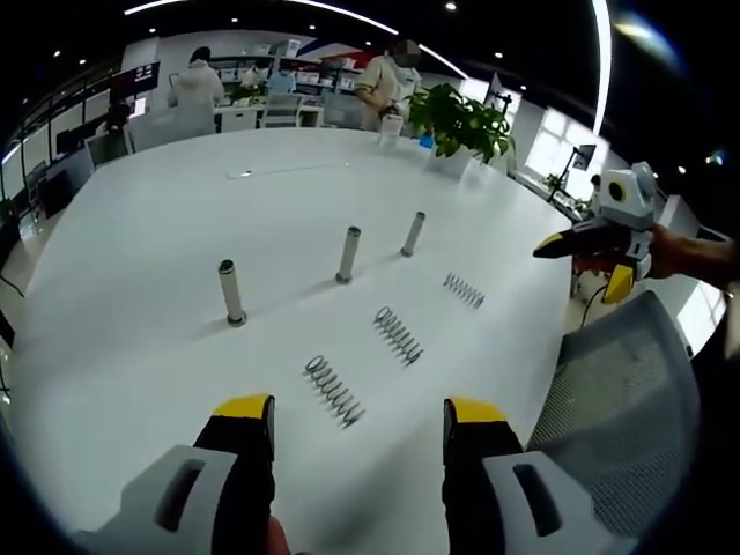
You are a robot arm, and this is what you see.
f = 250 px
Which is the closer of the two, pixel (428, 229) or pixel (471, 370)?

pixel (471, 370)

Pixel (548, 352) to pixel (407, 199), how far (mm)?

372

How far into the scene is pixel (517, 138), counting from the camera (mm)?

3918

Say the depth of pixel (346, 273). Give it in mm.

237

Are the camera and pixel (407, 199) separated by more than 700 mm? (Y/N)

N.

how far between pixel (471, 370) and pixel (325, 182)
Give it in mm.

408

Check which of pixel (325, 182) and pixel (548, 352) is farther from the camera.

pixel (325, 182)

